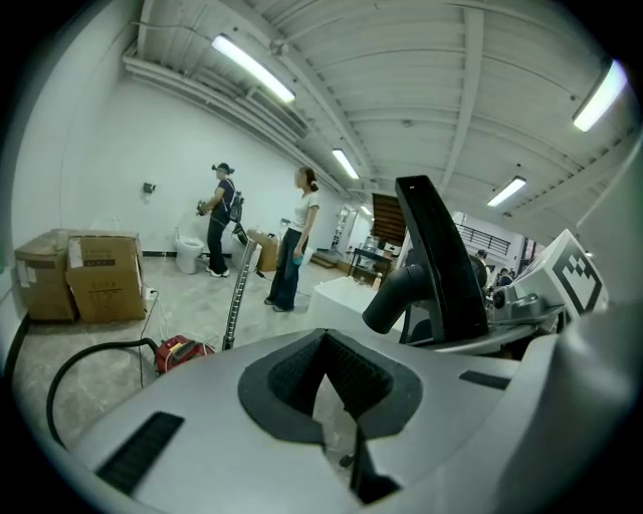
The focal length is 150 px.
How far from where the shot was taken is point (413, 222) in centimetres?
14.6

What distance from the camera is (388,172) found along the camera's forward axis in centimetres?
325.8

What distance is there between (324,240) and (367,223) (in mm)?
1717

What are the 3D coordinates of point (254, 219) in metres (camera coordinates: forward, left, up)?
(2.975, 1.450, 0.751)

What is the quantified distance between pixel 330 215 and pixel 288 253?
156.62 inches

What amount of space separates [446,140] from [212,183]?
12.299 ft

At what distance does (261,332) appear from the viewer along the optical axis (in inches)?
48.85

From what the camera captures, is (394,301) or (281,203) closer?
(394,301)

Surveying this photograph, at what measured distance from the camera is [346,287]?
4.748 ft

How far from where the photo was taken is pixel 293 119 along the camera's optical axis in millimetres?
2011

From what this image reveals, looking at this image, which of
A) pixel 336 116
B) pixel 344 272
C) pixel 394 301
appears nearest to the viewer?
pixel 394 301

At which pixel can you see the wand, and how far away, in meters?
(235,296), 0.432 meters

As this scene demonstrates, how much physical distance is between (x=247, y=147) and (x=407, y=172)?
3372mm

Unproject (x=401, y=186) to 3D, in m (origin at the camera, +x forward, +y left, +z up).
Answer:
(0.165, -0.095, 0.085)

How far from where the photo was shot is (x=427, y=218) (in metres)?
0.14

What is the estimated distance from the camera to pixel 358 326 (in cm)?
101.8

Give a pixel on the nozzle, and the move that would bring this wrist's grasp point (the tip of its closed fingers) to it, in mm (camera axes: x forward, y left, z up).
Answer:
[431,261], offset (12, -90, 48)

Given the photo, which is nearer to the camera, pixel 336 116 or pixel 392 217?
pixel 336 116

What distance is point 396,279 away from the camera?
141 millimetres
